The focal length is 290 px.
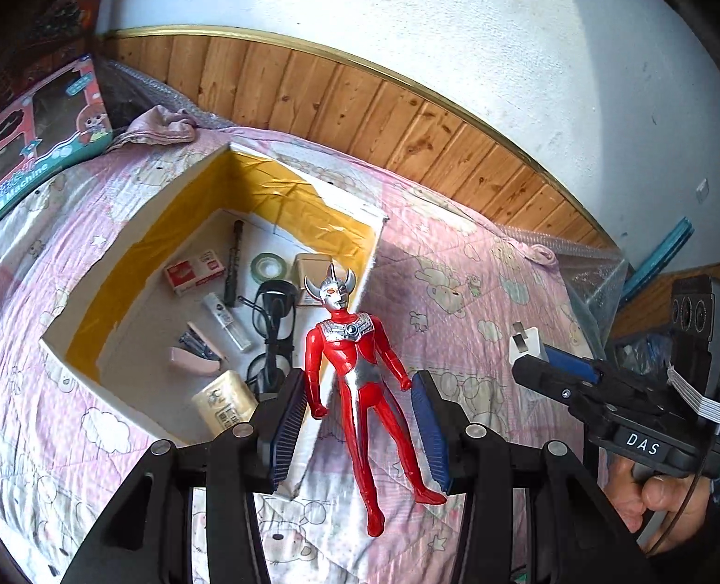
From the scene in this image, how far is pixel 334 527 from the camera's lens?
8.73 inches

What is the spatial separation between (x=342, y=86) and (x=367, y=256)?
1.276 ft

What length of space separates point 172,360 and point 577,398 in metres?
0.330

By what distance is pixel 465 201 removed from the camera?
65.3 centimetres

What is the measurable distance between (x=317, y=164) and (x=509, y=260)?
1.702 feet

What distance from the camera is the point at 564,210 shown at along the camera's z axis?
618 mm

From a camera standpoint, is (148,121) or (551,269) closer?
(148,121)

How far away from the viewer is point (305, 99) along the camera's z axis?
0.468 m

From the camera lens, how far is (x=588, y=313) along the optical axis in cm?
75.9

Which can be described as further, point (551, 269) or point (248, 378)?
point (551, 269)

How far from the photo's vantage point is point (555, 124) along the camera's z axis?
44.2 cm

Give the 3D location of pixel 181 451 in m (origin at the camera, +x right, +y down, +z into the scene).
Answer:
(-0.054, 0.047, 0.063)

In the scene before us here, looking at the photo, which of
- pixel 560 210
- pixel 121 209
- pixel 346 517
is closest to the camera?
pixel 346 517

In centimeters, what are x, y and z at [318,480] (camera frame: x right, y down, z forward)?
(-4.3, 19.5, 24.8)

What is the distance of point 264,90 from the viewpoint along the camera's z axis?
1.457ft

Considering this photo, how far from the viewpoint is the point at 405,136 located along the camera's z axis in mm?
530

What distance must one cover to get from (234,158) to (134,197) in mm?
201

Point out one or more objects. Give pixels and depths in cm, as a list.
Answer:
- pink stapler (194, 359): 24.5 cm
- tape roll (269, 266): 36.6 cm
- black pen (234, 262): 33.4 cm
- charger (525, 343): 16.2 cm
- open white box (127, 248): 20.2 cm
- red-and-white packet (194, 273): 29.9 cm
